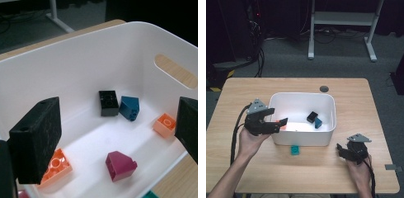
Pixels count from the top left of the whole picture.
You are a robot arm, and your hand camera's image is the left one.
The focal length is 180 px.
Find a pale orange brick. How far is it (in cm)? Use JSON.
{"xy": [165, 124], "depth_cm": 30.5}
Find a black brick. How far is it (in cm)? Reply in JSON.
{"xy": [108, 102], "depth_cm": 32.3}
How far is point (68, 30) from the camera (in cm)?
175.8
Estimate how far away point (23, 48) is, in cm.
45.6
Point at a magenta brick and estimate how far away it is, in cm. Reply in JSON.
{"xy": [120, 165], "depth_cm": 23.8}
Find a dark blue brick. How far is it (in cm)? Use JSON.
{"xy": [130, 108], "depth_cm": 30.8}
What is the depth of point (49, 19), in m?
1.92
